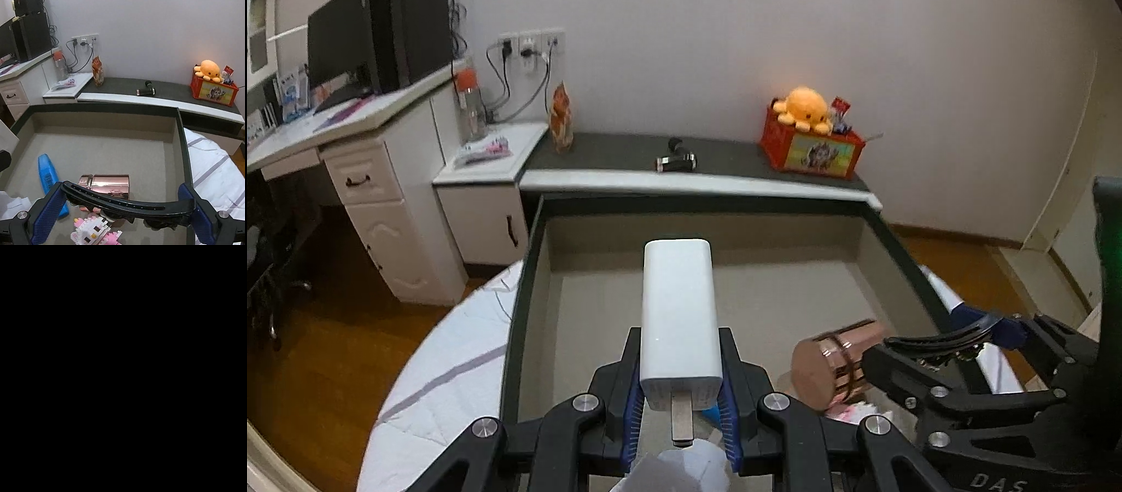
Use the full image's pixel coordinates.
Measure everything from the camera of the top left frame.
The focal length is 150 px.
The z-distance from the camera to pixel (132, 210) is 8 cm.
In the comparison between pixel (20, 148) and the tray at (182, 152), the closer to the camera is the tray at (182, 152).
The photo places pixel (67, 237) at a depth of 13 cm.
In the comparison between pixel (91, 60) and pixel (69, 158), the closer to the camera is pixel (69, 158).
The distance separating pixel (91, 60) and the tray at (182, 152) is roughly 118 cm.
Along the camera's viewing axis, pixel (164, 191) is 17 cm out.
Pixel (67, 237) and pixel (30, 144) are 19 cm apart.
